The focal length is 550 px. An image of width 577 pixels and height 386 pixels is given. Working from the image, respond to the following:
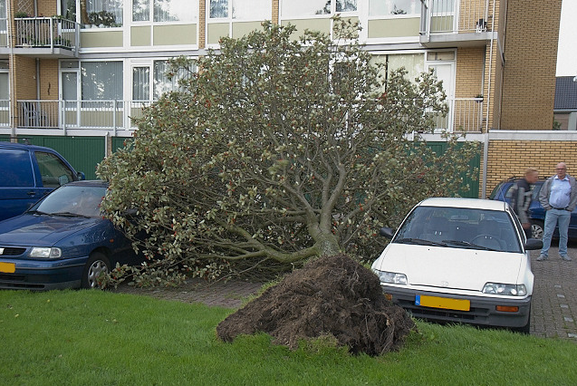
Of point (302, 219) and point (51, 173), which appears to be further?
point (51, 173)

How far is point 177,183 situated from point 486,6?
42.1 feet

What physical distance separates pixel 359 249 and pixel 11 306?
16.3ft

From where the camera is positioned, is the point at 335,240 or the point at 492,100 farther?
the point at 492,100

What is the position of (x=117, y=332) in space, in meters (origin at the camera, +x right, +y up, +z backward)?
(-1.69, -1.37, -5.43)

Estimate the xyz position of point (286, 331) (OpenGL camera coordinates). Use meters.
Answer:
(-0.02, -1.21, -4.81)

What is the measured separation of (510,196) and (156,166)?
21.6 feet

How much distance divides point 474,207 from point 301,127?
282cm

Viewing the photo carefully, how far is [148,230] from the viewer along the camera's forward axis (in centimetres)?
813

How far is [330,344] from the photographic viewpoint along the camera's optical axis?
4558 mm

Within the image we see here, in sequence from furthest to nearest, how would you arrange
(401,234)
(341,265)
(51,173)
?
(51,173)
(401,234)
(341,265)

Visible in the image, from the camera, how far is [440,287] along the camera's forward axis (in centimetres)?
567

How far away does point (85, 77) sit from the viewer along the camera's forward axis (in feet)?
72.3

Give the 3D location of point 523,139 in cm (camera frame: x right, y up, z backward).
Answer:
(676, 155, -1584)

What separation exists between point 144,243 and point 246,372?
4712 mm

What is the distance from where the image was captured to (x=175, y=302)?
7.02 metres

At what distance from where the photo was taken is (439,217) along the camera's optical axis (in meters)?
7.21

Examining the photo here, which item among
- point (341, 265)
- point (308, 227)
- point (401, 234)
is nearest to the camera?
point (341, 265)

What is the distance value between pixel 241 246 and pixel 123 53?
50.8 feet

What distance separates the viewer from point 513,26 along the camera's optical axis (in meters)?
21.0

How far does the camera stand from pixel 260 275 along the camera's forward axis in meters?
8.66

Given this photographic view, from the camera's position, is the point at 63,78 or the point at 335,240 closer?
the point at 335,240

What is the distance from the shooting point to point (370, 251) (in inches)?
348
